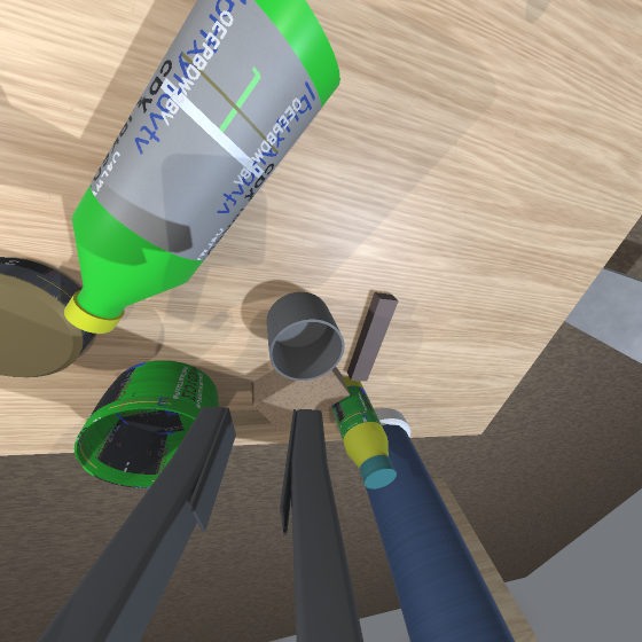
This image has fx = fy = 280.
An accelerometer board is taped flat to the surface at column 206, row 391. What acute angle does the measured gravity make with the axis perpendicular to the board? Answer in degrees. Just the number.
85
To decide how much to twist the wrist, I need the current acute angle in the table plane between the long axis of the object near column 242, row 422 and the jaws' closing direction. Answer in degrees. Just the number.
9
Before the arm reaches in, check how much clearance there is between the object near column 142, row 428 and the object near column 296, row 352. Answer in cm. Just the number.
7
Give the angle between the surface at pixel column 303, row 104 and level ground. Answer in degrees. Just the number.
47
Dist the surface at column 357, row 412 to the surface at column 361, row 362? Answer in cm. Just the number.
5
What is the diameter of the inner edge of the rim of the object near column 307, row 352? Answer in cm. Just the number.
6
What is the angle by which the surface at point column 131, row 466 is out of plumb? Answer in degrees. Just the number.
1
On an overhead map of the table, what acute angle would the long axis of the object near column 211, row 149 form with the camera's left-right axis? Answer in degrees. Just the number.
46
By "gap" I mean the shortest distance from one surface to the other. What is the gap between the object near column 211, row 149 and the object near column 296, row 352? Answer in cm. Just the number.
7
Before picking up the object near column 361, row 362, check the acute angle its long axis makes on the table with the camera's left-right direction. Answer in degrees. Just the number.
77
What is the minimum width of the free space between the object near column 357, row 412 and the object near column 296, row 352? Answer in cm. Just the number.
6
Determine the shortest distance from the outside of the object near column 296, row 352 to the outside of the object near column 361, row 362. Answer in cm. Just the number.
4
